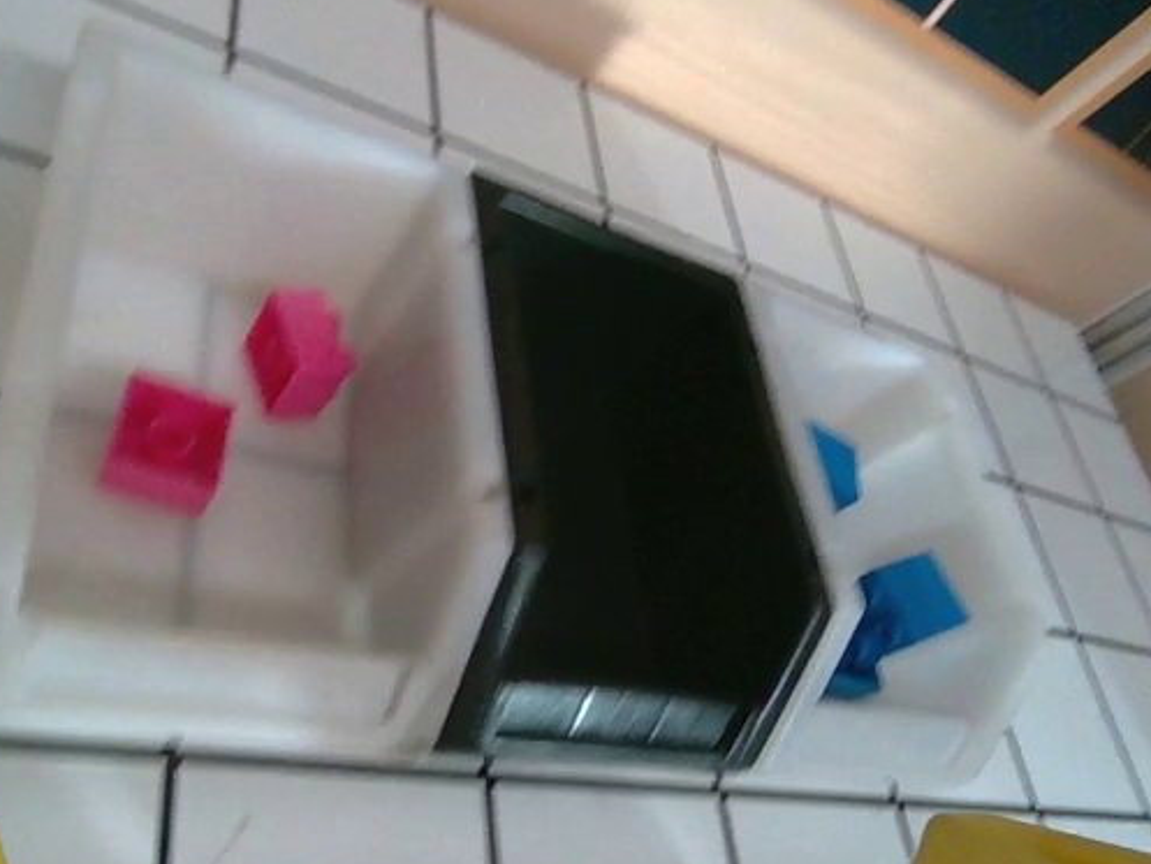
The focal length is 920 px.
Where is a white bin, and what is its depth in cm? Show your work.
Pixel: (304, 617)
Edge pixels: (210, 743), (308, 118)
Size in the image = sqrt((308 - 210)^2 + (743 - 118)^2) = 633 px
Physical size: about 18.2 cm
Distance = focal length * physical size / size in the image = 920 * 18.2 / 633 = 26.5 cm
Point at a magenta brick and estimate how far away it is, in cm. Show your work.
Pixel: (299, 357)
Edge pixels: (278, 290), (319, 413)
Size in the image = sqrt((319 - 278)^2 + (413 - 290)^2) = 130 px
Physical size: about 4.2 cm
Distance = focal length * physical size / size in the image = 920 * 4.2 / 130 = 29.7 cm
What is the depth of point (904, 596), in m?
0.346
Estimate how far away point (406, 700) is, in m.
0.241
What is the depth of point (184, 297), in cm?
31.4
